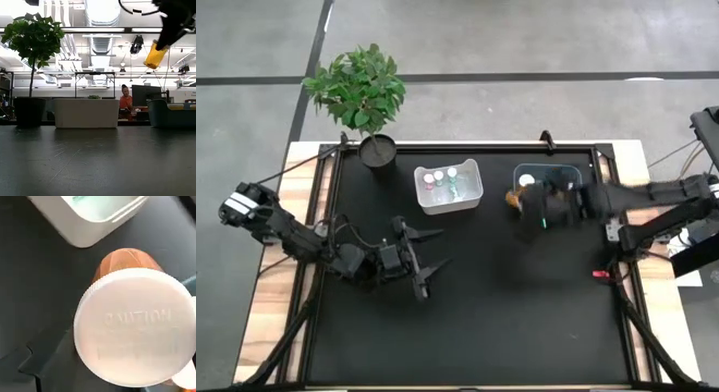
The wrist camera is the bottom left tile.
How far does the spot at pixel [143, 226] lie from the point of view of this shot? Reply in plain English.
Along the camera's viewing axis, the spot at pixel [143, 226] is 376 millimeters out.
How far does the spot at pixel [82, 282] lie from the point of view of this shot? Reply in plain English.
Along the camera's viewing axis, the spot at pixel [82, 282] is 327 millimeters out.
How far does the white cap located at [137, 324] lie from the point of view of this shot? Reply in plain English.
Along the camera's viewing axis, the white cap located at [137, 324] is 93 millimeters out.
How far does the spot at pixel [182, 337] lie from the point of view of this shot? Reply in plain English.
Along the camera's viewing axis, the spot at pixel [182, 337] is 92 millimeters out.
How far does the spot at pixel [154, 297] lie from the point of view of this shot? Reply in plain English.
Along the camera's viewing axis, the spot at pixel [154, 297] is 90 millimeters out.
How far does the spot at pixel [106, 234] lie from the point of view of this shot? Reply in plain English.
Along the camera's viewing axis, the spot at pixel [106, 234] is 351 millimeters out.
